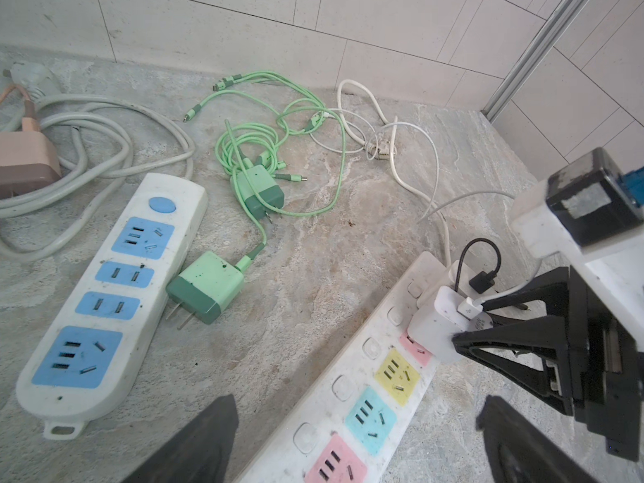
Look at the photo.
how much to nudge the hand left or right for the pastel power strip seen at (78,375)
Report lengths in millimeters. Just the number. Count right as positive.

-173

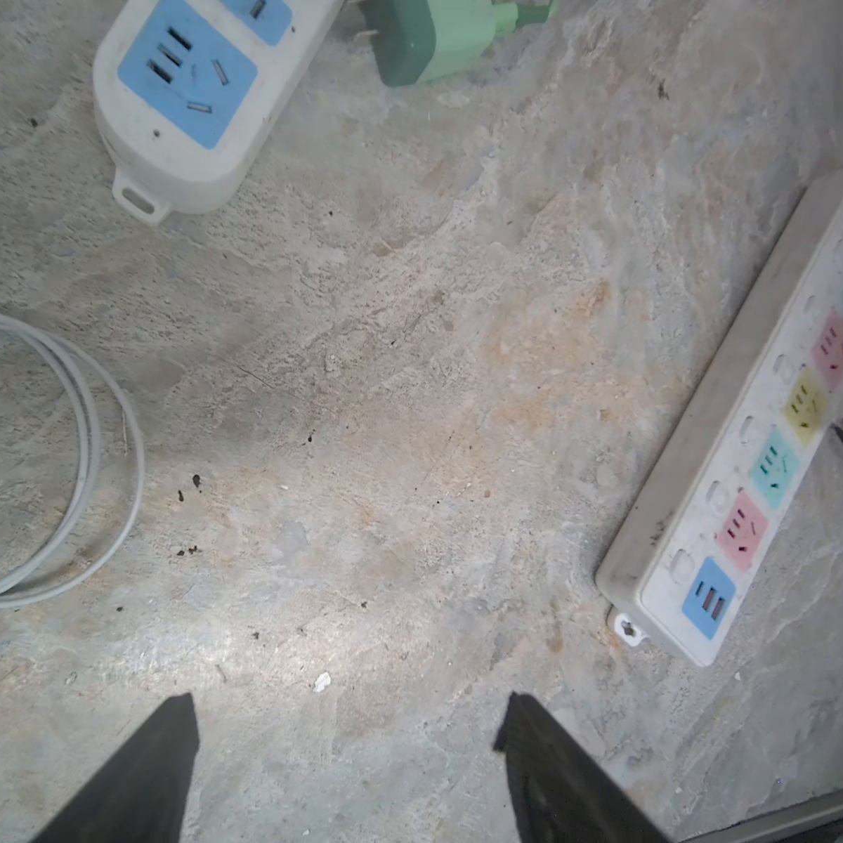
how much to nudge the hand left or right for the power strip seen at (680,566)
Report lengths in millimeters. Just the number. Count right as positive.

+175

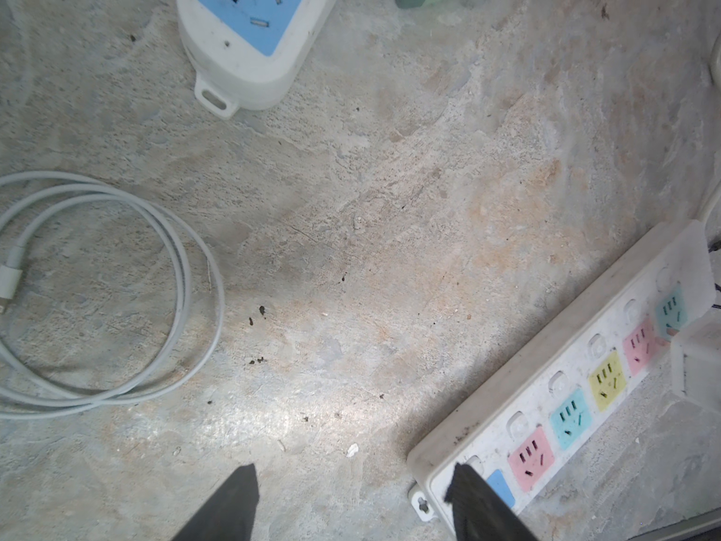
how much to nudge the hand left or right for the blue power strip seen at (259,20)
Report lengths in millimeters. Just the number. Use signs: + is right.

-41

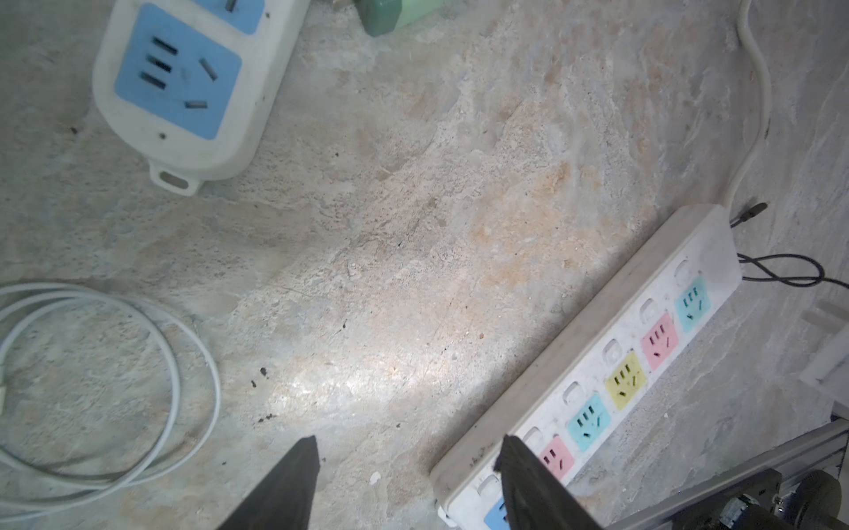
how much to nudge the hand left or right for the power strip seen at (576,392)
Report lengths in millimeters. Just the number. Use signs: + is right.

+117

